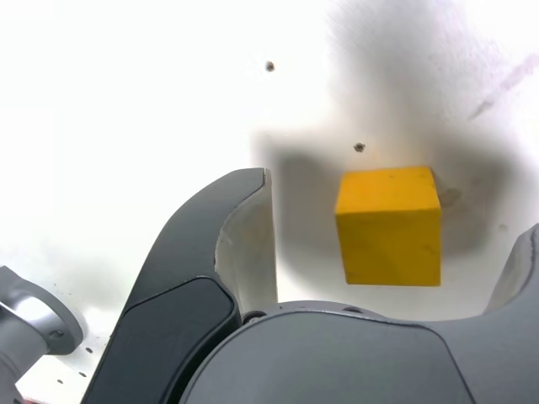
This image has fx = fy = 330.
> How wide is the yellow cube at (388, 208) where the fingers would close on it? Round it.
4 centimetres
